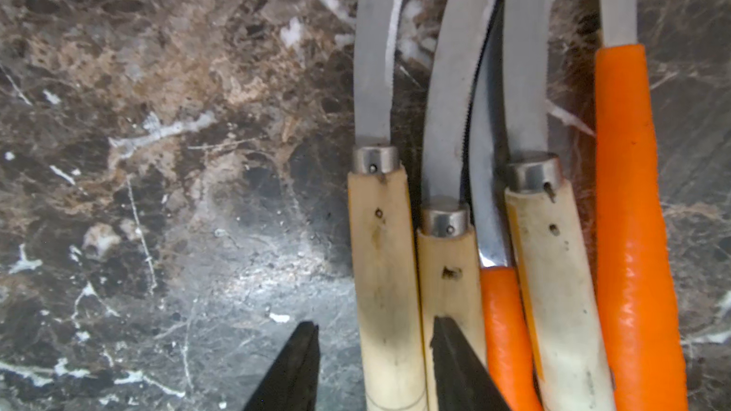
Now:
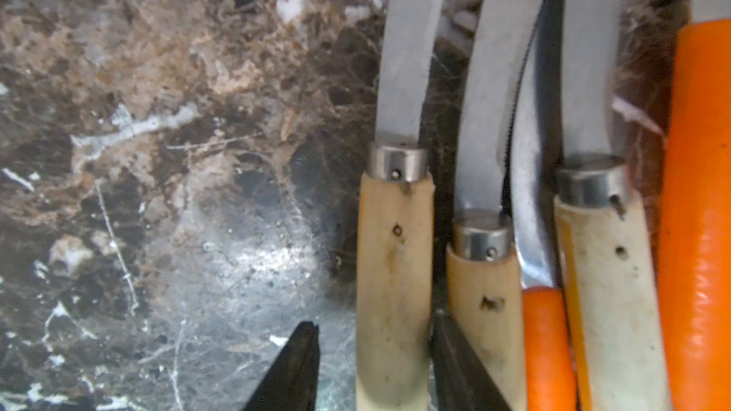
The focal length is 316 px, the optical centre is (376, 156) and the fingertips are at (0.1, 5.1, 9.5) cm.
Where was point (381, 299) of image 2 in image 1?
[372, 272]
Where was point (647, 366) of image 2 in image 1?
[581, 327]
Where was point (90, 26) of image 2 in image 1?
[131, 49]
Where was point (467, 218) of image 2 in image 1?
[432, 203]
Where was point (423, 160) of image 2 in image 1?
[395, 155]
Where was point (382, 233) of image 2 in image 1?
[367, 216]
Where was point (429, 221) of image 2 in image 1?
[405, 206]
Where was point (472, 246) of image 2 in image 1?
[435, 226]
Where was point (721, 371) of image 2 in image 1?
[650, 337]
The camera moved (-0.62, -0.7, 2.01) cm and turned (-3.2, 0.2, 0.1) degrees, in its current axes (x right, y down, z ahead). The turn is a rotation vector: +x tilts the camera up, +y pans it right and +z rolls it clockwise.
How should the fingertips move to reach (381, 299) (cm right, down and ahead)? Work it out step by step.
Match in image 1: (372, 272)
Lens distortion: small
Without the rotation = (372, 272) rotated by (3.2, -0.2, -0.1) degrees = (371, 252)
Parallax in y = 252 - 299 = -47 px
Pixels from centre = 252 - 156 = 96 px
Depth = (focal length · move down - pixels from centre · move ahead) / parallax = (316 · (-0.7) - 96 · 2.01) / (-47) = (-221.2 - 192.96) / (-47) = -414.16 / (-47) = 8.8 cm
Right of the camera ≈ 0.2 cm
Down from the camera ≈ 3.7 cm
From the fingertips = (right, down, depth) - fingertips = (0.2, 3.7, 8.8) - (0.1, 5.1, 9.5) = (0.1, -1.4, -0.7) cm
If I closed now, would that point be between the fingertips? maybe
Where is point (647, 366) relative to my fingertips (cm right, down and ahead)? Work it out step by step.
Match in image 1: (581, 327)
Lens distortion: small
Without the rotation = (581, 327) rotated by (3.2, -0.2, -0.1) degrees = (574, 304)
Parallax in x = 574 - 647 = -73 px
Pixels from centre = 574 - 376 = 198 px
Depth = (focal length · move right - pixels from centre · move ahead) / parallax = (316 · (-0.62) - 198 · 2.01) / (-73) = (-195.92 - 397.98) / (-73) = -593.9 / (-73) = 8.1 cm
Right of the camera ≈ 7.0 cm
Down from the camera ≈ 5.1 cm
From the fingertips = (right, down, depth) - fingertips = (7.0, 5.1, 8.1) - (0.1, 5.1, 9.5) = (6.9, 0.0, -1.4) cm
If I closed now, would that point be between the fingertips? no
